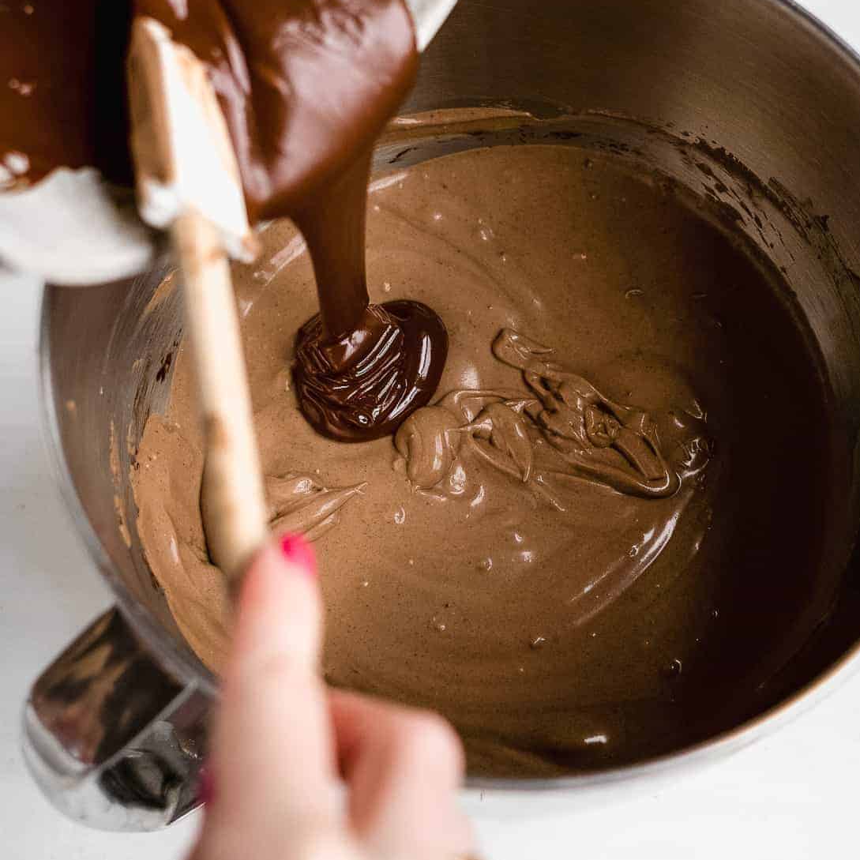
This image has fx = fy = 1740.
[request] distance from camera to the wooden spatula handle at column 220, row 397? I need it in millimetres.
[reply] 386 mm.
